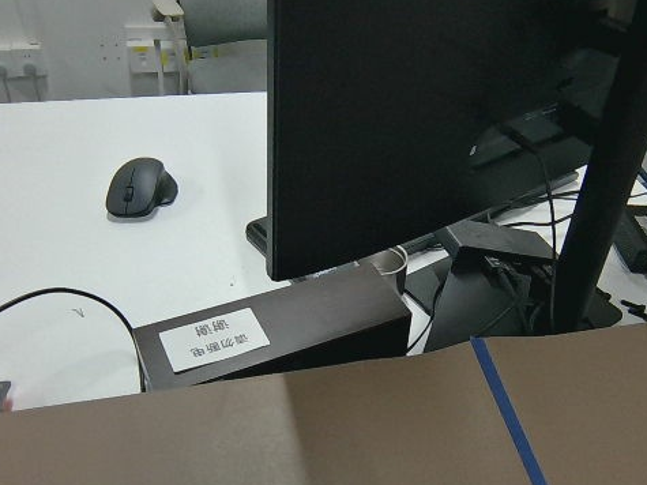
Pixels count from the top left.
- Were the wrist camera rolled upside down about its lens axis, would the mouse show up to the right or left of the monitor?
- Right
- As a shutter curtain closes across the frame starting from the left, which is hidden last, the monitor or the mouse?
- The monitor
